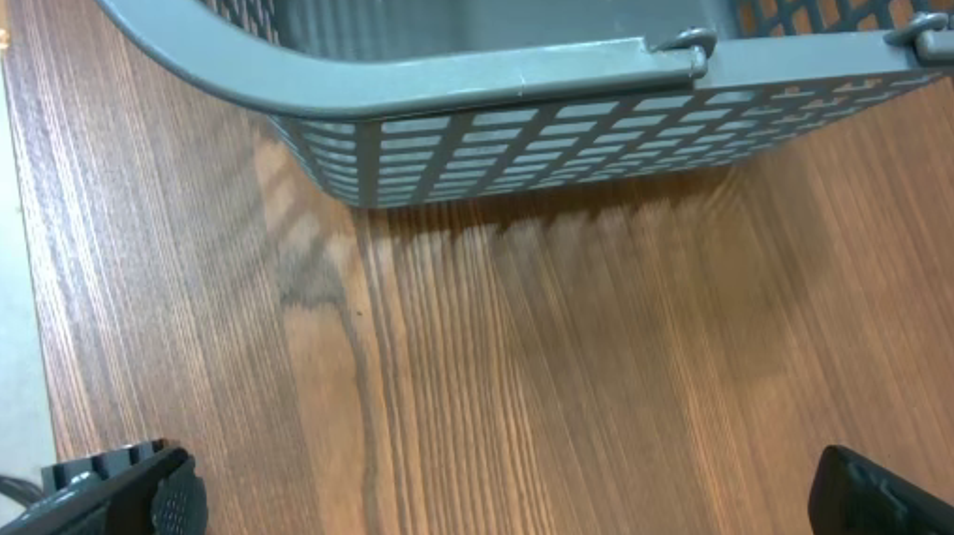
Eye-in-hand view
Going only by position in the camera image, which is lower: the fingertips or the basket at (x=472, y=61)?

the fingertips

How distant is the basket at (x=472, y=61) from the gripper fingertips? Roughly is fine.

5 inches

